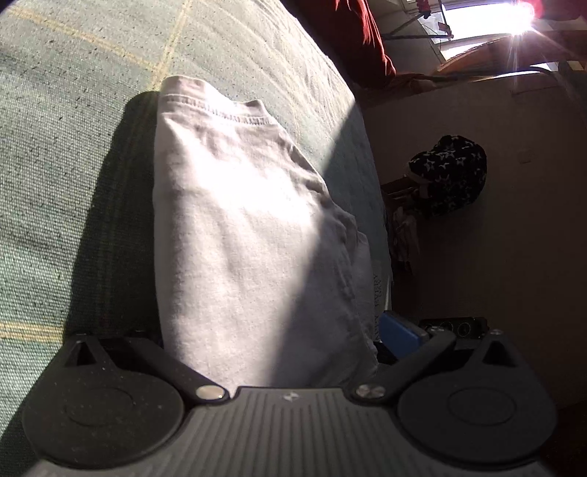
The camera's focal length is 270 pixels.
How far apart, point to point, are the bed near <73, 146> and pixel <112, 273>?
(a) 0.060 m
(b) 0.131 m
(a)
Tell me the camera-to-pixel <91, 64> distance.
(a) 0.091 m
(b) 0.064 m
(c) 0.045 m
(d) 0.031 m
(a)
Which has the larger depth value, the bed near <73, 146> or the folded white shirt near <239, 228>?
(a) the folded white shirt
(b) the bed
(a)
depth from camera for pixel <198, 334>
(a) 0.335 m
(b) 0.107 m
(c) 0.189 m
(b)
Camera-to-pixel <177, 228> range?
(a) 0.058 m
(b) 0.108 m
(b)
